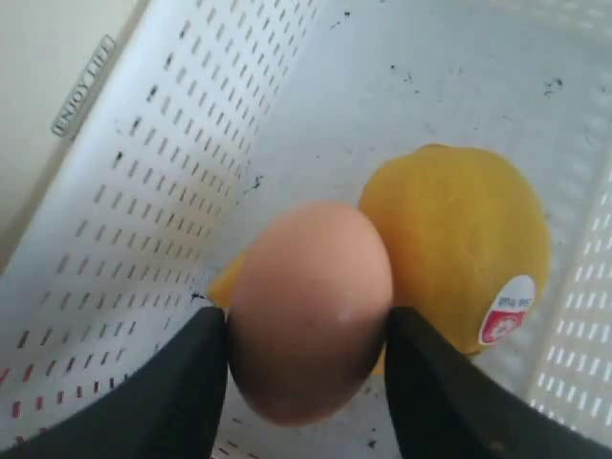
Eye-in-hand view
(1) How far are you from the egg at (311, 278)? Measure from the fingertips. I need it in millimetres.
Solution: approx 23 mm
